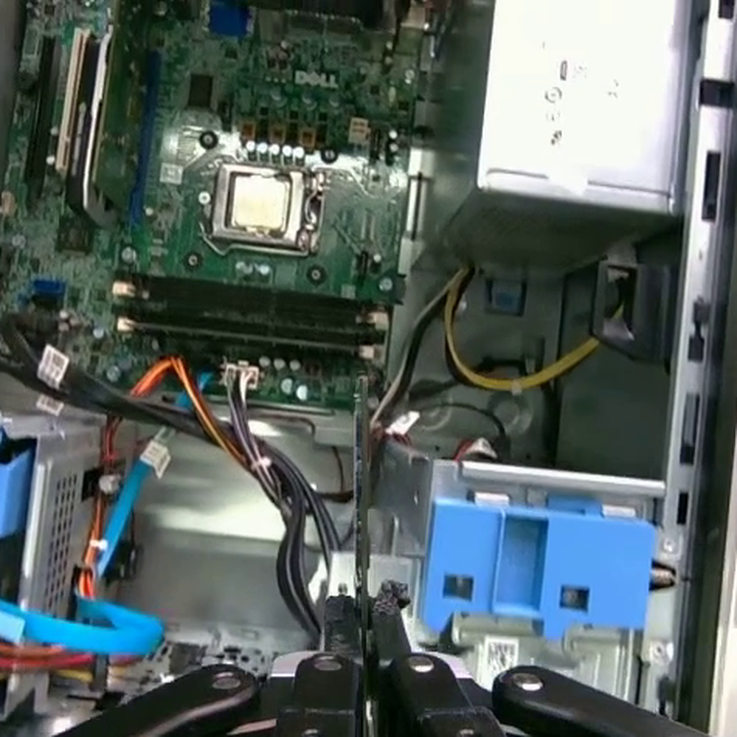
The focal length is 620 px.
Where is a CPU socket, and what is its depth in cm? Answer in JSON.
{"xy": [266, 208], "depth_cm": 37.1}
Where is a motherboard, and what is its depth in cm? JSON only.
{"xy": [204, 208], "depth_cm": 37.2}
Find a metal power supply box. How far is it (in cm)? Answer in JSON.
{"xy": [554, 163], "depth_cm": 23.8}
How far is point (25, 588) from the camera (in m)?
0.237
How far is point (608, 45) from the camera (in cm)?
24.0
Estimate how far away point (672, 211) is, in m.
0.238
